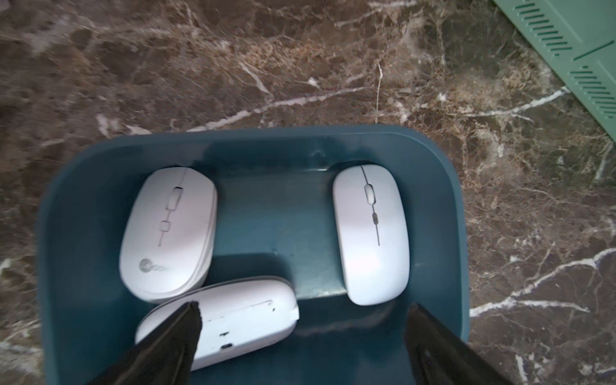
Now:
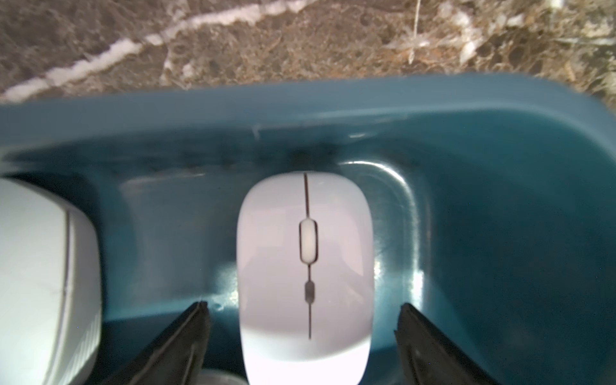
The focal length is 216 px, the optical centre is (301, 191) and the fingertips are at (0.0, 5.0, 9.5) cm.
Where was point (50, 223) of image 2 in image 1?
[207, 188]
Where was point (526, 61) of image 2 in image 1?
[433, 123]
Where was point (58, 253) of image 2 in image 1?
[209, 203]
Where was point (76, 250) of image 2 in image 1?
[216, 204]
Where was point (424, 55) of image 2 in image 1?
[382, 119]
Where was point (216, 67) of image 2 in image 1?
[284, 123]
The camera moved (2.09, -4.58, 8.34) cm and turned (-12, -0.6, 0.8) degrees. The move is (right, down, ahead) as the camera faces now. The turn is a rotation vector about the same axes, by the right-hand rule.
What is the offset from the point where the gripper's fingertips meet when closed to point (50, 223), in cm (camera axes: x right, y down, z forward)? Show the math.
Match in image 1: (207, 188)
Lens distortion: small
With the camera's turn undone = (207, 188) rotated by (12, 0.6, -0.8) degrees = (207, 143)
Disparity in x = 207 - 50 = 157 px
Pixels from centre = 207 - 301 = -94 px
Depth = (focal length * move right - pixels from centre * move ahead) / disparity = (216 * 2.09 - (-94) * 8.34) / 157 = (451.44 - (-783.96)) / 157 = 1235.4 / 157 = 7.9 cm
Right of the camera = (x - centre x) * depth / focal length = (50 - 301) * 7.9 / 216 = -9.2 cm
Down from the camera = (y - centre y) * depth / focal length = (223 - 191) * 7.9 / 216 = 1.2 cm
Offset = (right, down, depth) - fingertips = (-9.2, 1.2, 7.9) - (0.0, 5.0, 9.5) = (-9.2, -3.8, -1.6) cm
Between the fingers? no
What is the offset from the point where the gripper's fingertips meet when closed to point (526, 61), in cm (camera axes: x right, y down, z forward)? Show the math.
Match in image 1: (433, 123)
Lens distortion: small
With the camera's turn undone = (433, 123) rotated by (12, 0.6, -0.8) degrees = (448, 66)
Disparity in x = 448 - 526 = -78 px
Pixels from centre = 448 - 301 = 147 px
Depth = (focal length * move right - pixels from centre * move ahead) / disparity = (216 * 2.09 - 147 * 8.34) / (-78) = (451.44 - 1225.98) / (-78) = -774.54 / (-78) = 9.9 cm
Right of the camera ≈ 10.4 cm
Down from the camera ≈ -5.6 cm
Offset = (right, down, depth) - fingertips = (10.4, -5.6, 9.9) - (0.0, 5.0, 9.5) = (10.4, -10.6, 0.4) cm
Between the fingers? no
